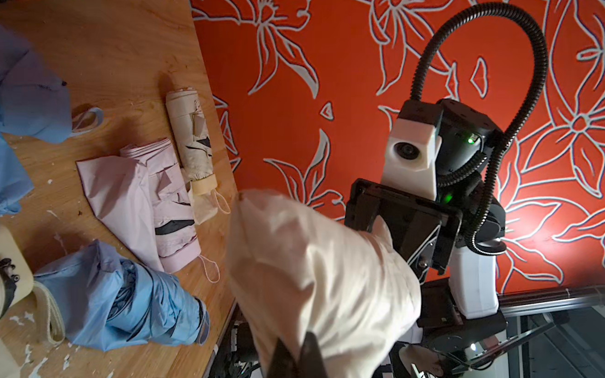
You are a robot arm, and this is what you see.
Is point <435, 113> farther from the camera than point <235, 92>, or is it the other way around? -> point <235, 92>
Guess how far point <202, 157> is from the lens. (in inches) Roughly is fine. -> 20
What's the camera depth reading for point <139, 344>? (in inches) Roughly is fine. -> 13
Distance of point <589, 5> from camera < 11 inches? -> no
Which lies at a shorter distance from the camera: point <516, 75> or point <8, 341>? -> point <8, 341>
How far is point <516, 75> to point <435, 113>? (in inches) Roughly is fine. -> 25
